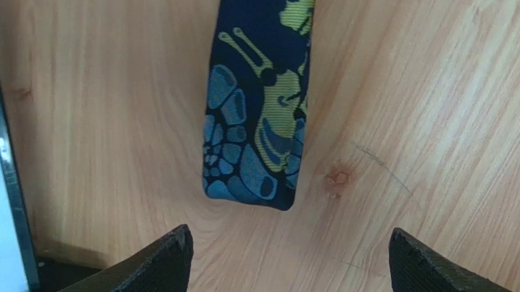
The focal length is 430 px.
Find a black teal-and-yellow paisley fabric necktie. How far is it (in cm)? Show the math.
Pixel: (255, 126)
Endpoints: (210, 67), (308, 76)
Size in pixels = √((308 − 210)² + (76 − 67)²) = 98 px
True size ≈ 3.7 cm
Distance = focal length × true size / size in pixels = 430 × 3.7 / 98 = 16.2 cm
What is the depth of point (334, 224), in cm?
20.1
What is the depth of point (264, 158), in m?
0.16
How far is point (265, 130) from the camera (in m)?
0.16
